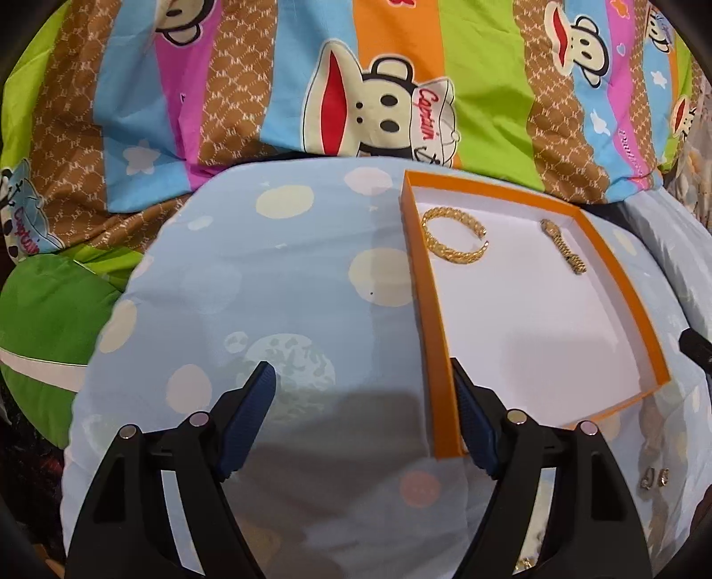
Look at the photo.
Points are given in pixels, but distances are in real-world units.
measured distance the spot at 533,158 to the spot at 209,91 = 51.4 cm
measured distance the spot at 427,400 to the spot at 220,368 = 11.2 cm
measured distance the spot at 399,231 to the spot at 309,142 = 20.2 cm
